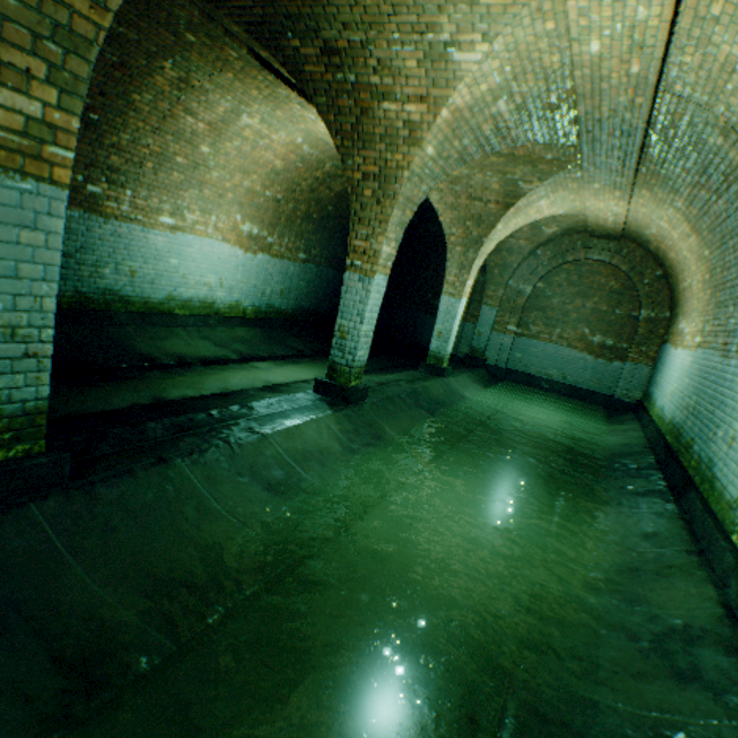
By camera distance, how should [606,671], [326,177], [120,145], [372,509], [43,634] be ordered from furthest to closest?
1. [326,177]
2. [120,145]
3. [372,509]
4. [606,671]
5. [43,634]

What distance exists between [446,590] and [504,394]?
10458mm

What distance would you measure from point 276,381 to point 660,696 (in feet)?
26.1

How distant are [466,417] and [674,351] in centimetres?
534

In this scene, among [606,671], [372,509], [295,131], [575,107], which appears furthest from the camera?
[295,131]

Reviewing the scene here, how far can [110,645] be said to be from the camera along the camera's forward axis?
2.45 metres

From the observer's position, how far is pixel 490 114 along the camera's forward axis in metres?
6.57

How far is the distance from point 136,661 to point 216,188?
32.7 ft

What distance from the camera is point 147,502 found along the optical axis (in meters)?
3.56

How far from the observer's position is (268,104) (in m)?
9.35

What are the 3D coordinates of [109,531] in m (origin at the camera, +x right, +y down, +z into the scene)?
(-1.73, 1.08, 3.18)

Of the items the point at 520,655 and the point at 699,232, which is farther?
the point at 699,232

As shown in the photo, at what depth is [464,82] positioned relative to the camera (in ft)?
18.7

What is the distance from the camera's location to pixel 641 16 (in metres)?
4.52

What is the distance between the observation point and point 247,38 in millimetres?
6745

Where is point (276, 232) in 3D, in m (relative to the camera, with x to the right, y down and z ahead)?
(-2.37, -3.38, 13.06)

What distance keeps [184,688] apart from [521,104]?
697 centimetres

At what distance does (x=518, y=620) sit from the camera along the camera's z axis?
12.4 ft

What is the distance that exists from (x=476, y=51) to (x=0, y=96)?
4364 mm

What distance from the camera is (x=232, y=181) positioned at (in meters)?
10.9

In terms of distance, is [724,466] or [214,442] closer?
[214,442]

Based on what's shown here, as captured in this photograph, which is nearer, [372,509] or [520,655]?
[520,655]

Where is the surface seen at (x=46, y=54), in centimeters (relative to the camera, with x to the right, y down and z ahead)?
(-164, -158, 266)
